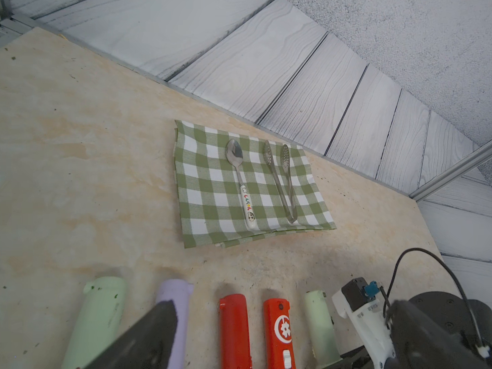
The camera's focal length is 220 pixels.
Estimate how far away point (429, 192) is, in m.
0.803
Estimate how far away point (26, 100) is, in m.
0.320
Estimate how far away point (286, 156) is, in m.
0.533
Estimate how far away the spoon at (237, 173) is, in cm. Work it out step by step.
Actual size ≈ 17.5 cm
Edge pixels: (231, 139), (249, 229)
Size in pixels = √((249 - 231)² + (229 - 139)²) = 92 px
Depth = focal length × actual size / size in pixels = 220 × 17.5 / 92 = 41.8 cm
